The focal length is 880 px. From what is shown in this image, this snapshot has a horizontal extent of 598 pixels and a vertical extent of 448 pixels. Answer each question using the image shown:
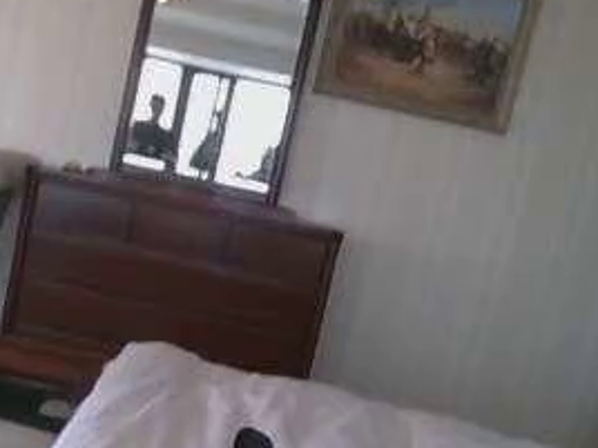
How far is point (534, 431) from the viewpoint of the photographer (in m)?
3.790

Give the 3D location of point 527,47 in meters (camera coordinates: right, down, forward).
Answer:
(0.904, -0.696, 3.707)

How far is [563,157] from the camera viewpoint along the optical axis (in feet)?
12.307

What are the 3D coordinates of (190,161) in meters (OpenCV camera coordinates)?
(-0.444, -0.249, 3.606)

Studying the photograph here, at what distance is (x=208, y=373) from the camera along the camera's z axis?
166.1cm

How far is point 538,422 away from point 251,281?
4.835ft

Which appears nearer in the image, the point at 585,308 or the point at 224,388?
the point at 224,388

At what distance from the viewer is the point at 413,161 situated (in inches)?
145.91

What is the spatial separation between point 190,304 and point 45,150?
3.142ft

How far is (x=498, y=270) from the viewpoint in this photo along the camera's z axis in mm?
3756

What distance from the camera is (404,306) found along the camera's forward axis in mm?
3734

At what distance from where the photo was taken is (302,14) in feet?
11.813

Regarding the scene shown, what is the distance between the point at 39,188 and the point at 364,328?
57.68 inches

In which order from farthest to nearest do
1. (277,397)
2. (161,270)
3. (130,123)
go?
(130,123) > (161,270) > (277,397)

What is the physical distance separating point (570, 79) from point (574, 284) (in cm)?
83.5

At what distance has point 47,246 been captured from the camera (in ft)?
10.243

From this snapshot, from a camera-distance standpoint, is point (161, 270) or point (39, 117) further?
point (39, 117)

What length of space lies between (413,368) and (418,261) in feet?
1.485

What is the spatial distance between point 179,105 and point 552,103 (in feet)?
4.940

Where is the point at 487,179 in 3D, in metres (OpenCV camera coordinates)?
(0.762, -0.174, 3.734)

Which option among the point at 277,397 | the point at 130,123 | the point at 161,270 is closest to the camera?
the point at 277,397

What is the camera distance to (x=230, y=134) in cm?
361.5

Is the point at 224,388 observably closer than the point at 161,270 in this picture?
Yes
